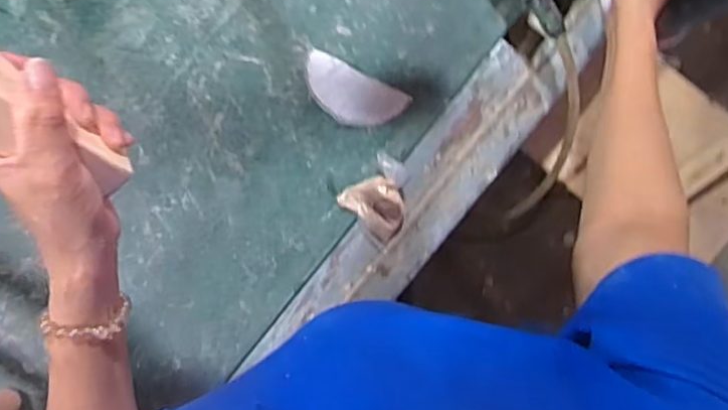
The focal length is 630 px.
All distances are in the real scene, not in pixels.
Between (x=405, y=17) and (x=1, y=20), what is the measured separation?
437 mm

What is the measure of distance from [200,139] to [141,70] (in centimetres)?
9.8

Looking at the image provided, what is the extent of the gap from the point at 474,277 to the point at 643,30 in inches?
34.40

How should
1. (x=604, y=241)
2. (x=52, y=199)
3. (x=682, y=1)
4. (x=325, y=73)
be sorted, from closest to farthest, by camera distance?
1. (x=52, y=199)
2. (x=604, y=241)
3. (x=325, y=73)
4. (x=682, y=1)

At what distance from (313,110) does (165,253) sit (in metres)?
0.223

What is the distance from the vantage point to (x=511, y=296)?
1.352 meters

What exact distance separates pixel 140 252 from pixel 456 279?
31.76 inches

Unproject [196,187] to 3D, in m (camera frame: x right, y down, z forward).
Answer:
(-0.182, -0.019, 0.683)

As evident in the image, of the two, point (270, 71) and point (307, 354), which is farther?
point (270, 71)

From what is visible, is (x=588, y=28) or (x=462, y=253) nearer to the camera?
(x=588, y=28)

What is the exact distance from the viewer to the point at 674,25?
116.8 cm

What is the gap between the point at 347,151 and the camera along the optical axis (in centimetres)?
68.0

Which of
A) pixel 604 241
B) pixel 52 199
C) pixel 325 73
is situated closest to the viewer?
pixel 52 199

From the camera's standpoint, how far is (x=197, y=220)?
0.683 metres

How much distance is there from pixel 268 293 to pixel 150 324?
0.437ft

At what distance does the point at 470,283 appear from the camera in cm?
136.3

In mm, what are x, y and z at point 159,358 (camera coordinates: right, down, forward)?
(-223, 167, 688)

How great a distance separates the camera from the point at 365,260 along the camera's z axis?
0.680 m

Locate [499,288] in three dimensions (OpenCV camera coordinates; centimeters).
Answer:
(29.4, 18.1, 135.6)

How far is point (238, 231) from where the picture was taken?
26.87 inches

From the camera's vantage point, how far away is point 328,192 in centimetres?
68.0

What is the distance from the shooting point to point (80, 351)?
14.89 inches

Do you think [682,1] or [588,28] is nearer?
[588,28]
